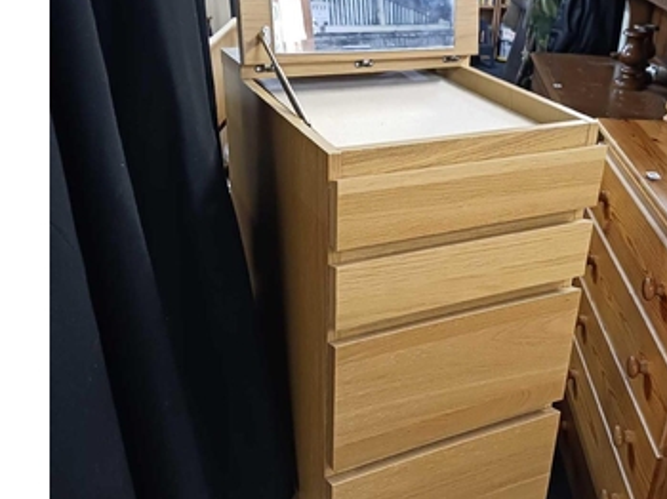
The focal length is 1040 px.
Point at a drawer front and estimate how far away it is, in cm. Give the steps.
Location: (462, 197)
Opposite edges: (332, 219), (601, 174)
Span in the image = √((601 − 332)² + (219 − 174)²) = 273 px
Actual span ≈ 35.8 cm
Distance = focal length × actual span ÷ span in the image = 1040 × 35.8 ÷ 273 = 136.4 cm
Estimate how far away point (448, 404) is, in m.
1.519
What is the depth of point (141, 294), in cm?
126.5
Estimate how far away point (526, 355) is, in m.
1.551
